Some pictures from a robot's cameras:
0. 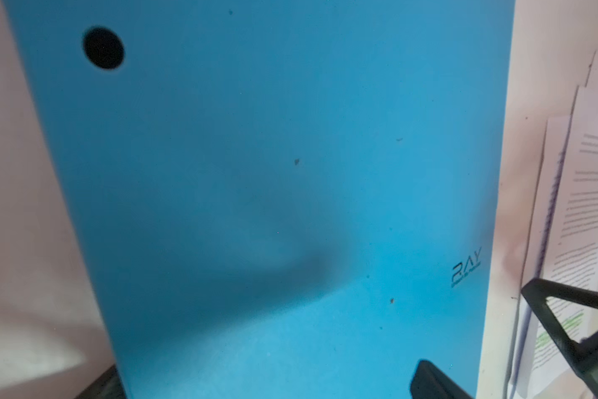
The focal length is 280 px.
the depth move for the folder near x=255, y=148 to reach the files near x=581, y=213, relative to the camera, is farther
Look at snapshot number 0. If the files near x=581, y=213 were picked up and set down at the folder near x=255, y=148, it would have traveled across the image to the left.
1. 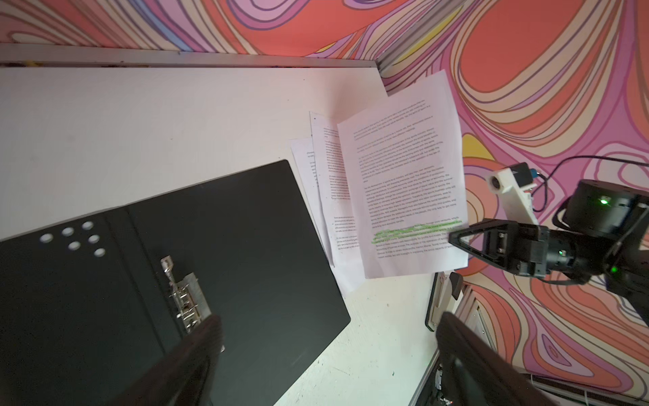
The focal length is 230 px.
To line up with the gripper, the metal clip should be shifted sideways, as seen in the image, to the right.
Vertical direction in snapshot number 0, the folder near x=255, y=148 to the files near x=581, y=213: down.
